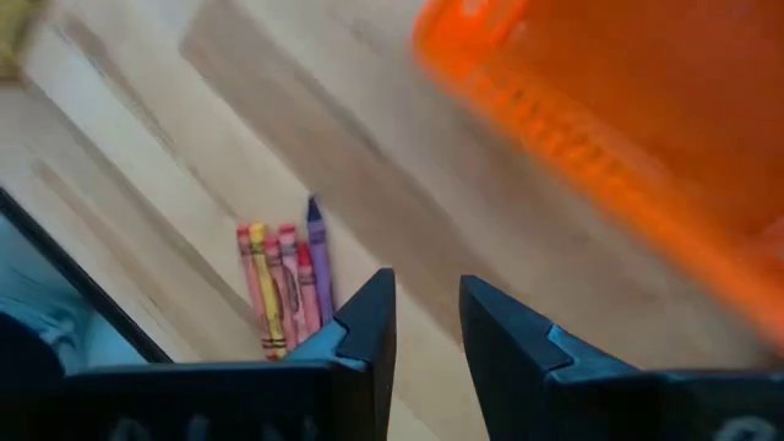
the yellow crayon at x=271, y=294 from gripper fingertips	142 millimetres
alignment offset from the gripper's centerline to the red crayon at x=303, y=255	62 millimetres left, 36 millimetres down
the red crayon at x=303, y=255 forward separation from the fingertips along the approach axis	96 millimetres
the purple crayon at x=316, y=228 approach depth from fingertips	96 millimetres
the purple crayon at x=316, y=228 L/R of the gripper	left
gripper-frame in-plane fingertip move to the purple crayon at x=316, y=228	53 millimetres left, 20 millimetres down
